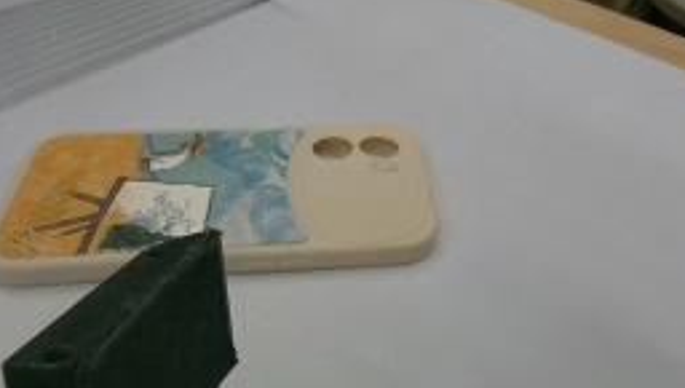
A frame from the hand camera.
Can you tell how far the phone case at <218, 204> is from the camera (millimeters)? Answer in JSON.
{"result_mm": 239}
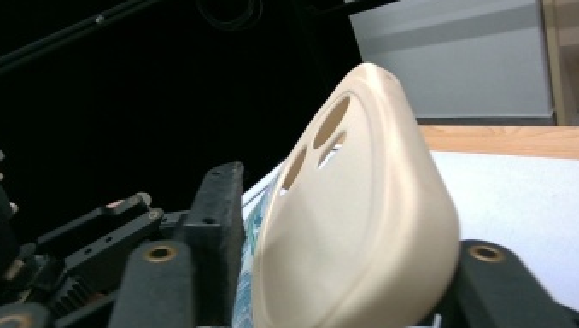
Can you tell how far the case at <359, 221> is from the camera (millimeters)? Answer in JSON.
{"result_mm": 79}
